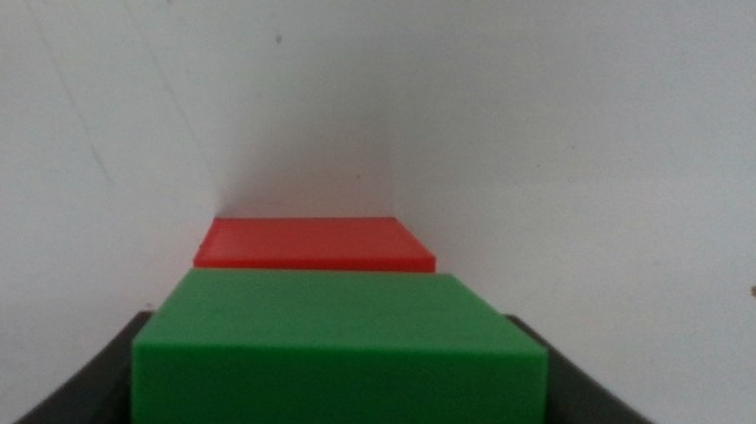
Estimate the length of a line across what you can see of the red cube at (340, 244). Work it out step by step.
Real span ≈ 5.7 cm
Endpoints: (201, 244), (423, 244)
Apparent span = 423 - 201 = 222 px
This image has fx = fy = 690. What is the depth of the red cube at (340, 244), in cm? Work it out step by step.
Depth = focal length × real span / apparent span = 690 × 5.7 / 222 = 17.7 cm
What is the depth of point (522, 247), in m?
0.190
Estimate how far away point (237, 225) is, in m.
0.181
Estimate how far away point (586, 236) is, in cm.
19.0
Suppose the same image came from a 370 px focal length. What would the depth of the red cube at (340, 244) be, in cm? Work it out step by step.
Depth = focal length × real span / apparent span = 370 × 5.7 / 222 = 9.5 cm
